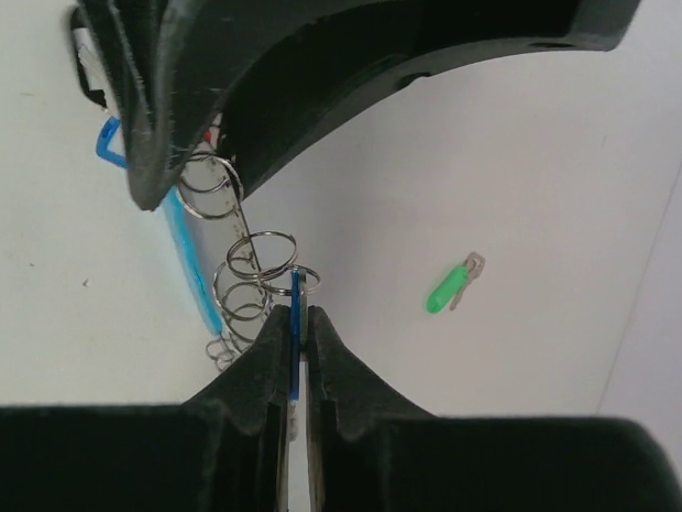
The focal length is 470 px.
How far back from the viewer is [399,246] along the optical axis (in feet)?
1.190

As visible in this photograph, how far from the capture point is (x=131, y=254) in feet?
0.820

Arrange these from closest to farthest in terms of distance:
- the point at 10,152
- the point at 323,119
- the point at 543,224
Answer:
the point at 323,119
the point at 10,152
the point at 543,224

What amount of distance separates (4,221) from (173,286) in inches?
3.58

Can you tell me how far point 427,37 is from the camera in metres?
0.091

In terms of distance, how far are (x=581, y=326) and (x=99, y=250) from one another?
51.6cm

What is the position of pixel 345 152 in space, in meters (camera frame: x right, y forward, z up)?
(0.002, 0.311, 0.068)

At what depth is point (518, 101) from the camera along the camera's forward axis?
1.282ft

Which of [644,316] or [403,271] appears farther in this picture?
[644,316]

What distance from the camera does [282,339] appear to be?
0.111 m

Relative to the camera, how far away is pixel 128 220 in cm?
24.4

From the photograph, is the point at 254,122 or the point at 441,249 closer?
the point at 254,122

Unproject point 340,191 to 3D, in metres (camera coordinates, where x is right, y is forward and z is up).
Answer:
(-0.001, 0.317, 0.043)

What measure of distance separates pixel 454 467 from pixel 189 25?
70 millimetres

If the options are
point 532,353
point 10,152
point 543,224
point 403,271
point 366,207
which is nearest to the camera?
point 10,152

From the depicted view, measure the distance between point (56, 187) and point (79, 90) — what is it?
0.048 metres

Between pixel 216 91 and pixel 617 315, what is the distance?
63.2 centimetres

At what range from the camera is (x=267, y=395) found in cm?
8.0

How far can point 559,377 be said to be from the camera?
564 millimetres

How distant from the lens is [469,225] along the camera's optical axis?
1.311ft

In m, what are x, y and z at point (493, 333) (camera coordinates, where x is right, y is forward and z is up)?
(0.144, 0.463, -0.074)

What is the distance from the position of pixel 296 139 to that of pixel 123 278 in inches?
6.79
